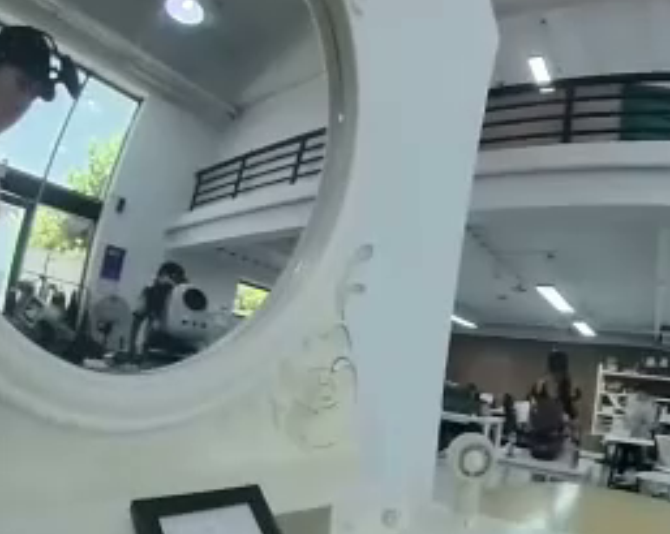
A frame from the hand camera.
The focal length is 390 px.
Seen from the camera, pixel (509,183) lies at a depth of 2.97 metres.
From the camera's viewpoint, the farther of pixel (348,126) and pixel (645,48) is pixel (645,48).
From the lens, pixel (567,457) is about 2.30 metres away.
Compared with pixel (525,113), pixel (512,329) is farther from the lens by 2.24 metres.
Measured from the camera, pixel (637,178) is 2.25 metres away.
